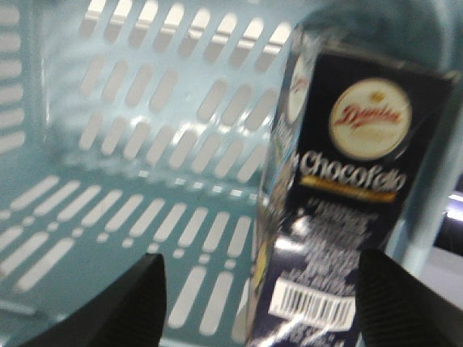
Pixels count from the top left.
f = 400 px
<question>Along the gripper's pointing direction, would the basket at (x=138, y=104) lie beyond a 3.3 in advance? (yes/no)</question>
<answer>yes</answer>
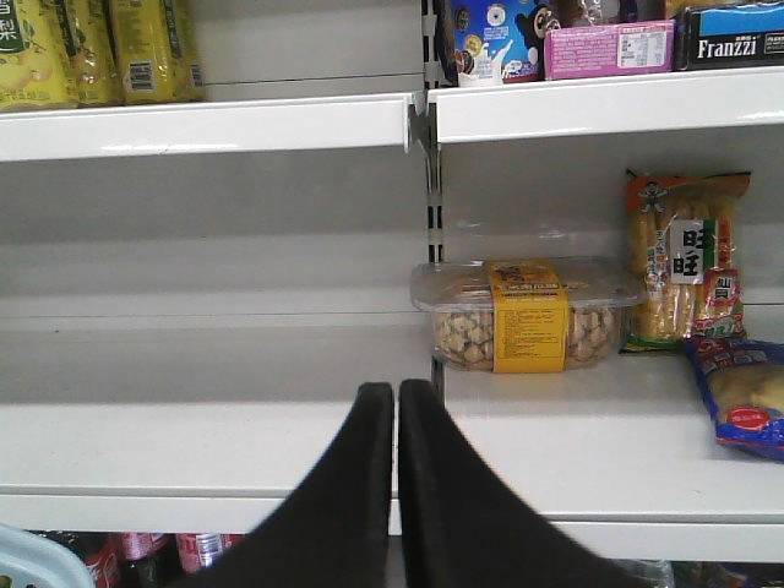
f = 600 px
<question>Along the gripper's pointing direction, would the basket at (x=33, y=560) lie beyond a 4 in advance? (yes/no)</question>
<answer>yes</answer>
